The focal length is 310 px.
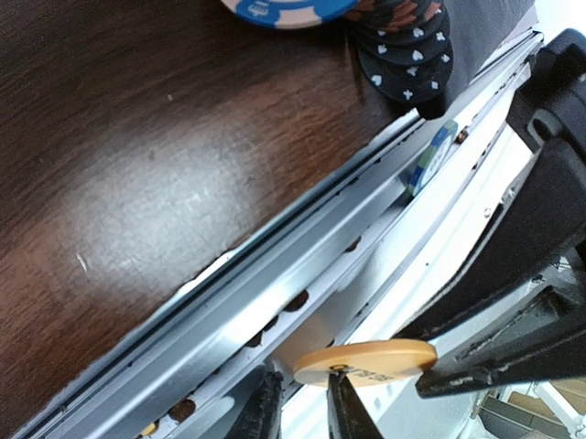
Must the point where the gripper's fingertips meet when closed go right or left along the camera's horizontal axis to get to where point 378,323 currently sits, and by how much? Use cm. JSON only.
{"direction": "right", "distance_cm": 3.4}

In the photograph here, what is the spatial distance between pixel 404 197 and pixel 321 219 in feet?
0.16

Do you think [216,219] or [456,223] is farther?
[456,223]

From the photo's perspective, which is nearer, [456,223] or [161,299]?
[161,299]

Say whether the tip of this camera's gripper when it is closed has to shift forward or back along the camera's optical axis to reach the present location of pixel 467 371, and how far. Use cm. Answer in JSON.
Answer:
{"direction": "back", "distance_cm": 2.0}

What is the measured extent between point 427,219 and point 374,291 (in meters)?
0.05

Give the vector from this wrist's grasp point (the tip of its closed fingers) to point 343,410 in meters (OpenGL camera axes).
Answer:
(0.010, 0.006, 0.025)

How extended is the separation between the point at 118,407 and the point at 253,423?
0.04 m

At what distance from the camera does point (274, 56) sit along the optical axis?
0.07 meters

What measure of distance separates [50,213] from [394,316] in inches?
5.51

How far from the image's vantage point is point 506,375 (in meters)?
0.06

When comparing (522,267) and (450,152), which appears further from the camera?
(450,152)

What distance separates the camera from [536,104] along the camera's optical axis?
0.08 metres

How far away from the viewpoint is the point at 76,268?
0.05 meters

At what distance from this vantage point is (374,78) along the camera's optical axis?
0.10m

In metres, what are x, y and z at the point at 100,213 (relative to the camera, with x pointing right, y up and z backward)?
(-0.042, 0.003, -0.055)

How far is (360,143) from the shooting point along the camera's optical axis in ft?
0.34

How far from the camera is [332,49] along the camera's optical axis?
0.09m

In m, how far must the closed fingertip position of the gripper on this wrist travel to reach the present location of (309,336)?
0.02

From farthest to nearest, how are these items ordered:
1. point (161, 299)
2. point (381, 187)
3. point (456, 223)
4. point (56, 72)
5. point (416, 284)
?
point (456, 223) > point (416, 284) > point (381, 187) > point (161, 299) > point (56, 72)

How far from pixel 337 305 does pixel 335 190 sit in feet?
0.14

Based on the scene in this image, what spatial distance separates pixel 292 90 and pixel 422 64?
0.05 metres

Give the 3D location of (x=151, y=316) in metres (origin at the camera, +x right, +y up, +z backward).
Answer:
(-0.036, -0.021, -0.067)

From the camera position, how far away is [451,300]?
77 millimetres

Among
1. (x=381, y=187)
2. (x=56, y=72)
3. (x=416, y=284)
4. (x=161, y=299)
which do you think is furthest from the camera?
(x=416, y=284)

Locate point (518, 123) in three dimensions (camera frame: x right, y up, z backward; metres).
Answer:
(0.085, 0.041, -0.095)

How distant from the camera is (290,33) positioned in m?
0.08
